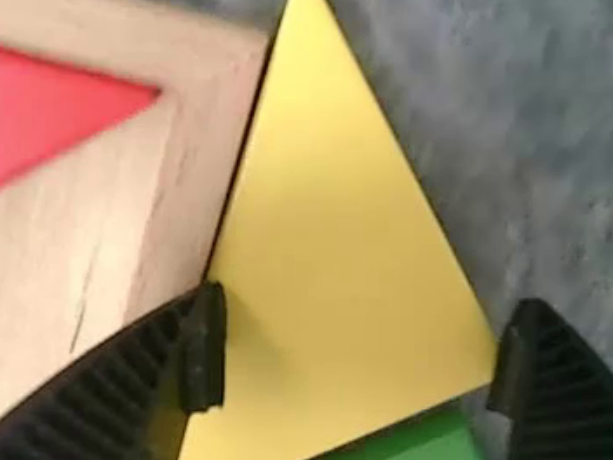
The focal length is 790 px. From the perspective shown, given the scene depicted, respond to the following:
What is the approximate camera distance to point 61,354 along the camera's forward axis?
4.96 inches

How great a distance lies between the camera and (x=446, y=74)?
4.61 inches

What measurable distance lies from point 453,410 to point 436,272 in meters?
0.028

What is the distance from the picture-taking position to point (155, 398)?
98 mm

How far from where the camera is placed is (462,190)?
0.408 feet

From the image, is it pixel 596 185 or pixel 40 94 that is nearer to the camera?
pixel 40 94

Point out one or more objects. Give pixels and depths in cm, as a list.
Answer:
- yellow triangle (333, 239): 12.1 cm

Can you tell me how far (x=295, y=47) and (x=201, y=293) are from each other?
1.50 inches

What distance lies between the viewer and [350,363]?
12.8 cm

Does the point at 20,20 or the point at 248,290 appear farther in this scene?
the point at 248,290

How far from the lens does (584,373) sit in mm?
107

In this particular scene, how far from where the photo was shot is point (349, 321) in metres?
0.126

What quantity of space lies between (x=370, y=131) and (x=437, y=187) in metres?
0.016

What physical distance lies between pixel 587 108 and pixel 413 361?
0.047 m

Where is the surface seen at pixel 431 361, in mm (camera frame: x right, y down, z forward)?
(19, 21, 129)

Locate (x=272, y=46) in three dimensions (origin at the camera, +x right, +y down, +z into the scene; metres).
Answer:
(-0.005, -0.026, 0.112)

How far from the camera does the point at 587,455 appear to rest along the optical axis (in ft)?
0.309
